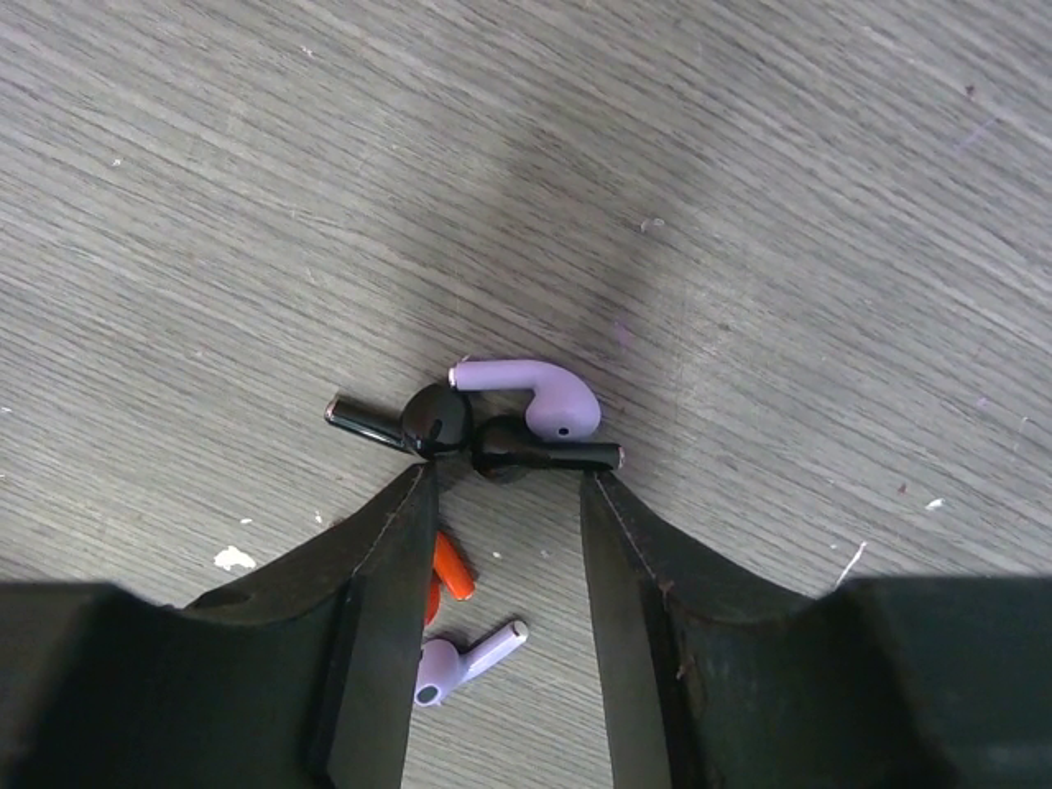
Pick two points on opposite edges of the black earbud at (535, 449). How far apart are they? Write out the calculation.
Actual size: about 3.3 cm
Endpoints: (472, 449), (622, 449)
Size in pixels = 622 - 472 = 150 px
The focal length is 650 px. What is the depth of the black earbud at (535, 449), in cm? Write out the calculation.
Depth = focal length * actual size / size in pixels = 650 * 3.3 / 150 = 14.3 cm
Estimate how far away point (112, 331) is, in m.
0.142
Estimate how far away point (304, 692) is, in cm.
6.1
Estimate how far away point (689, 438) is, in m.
0.145
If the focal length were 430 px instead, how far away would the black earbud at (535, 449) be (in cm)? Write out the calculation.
Depth = focal length * actual size / size in pixels = 430 * 3.3 / 150 = 9.5 cm
